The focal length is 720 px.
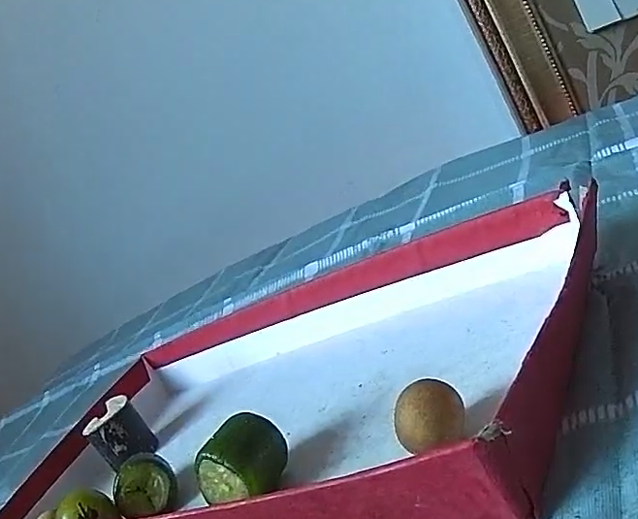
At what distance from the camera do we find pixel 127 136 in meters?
1.003

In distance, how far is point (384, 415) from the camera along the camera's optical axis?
0.301m

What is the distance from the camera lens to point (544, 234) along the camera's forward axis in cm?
34.1

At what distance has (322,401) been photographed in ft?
1.127

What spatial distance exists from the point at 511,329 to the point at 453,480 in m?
0.130

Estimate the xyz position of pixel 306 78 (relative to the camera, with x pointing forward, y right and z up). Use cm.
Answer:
(95.1, -2.3, 24.1)

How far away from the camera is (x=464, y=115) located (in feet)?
3.070

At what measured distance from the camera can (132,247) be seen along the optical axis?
1.046 metres

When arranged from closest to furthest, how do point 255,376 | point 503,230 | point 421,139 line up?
point 503,230, point 255,376, point 421,139

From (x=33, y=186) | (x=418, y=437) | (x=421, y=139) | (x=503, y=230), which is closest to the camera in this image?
(x=418, y=437)

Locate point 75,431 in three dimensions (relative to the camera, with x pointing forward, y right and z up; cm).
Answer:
(43.3, -15.7, -10.0)

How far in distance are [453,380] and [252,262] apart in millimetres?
491

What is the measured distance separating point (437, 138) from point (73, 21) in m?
0.547

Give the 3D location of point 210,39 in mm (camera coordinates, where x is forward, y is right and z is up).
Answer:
(953, -155, 300)

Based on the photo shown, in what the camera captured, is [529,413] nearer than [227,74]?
Yes

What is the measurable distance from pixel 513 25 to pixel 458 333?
623 millimetres

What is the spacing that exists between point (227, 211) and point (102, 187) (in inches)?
7.64

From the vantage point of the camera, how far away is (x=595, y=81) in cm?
84.9

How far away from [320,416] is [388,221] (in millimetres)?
317

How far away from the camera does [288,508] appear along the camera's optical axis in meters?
0.216

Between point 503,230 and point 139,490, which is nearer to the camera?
point 139,490

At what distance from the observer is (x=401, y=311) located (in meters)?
0.387

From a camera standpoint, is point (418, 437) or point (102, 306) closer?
point (418, 437)
